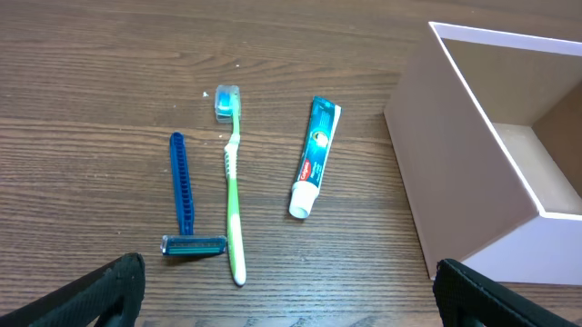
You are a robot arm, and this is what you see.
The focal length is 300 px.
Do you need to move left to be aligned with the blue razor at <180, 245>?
Yep.
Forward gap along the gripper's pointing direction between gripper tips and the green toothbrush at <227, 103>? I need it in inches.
Approximately 8.2 inches.
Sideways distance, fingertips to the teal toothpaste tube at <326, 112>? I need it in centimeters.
3.4 centimeters to the right, roughly.
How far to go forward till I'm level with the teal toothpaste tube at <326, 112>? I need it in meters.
Close to 0.218 meters.
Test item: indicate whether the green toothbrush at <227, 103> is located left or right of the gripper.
Left for the green toothbrush at <227, 103>.
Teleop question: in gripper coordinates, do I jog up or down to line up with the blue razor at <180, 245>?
Move down.
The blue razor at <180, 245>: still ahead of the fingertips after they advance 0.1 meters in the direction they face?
Nope.
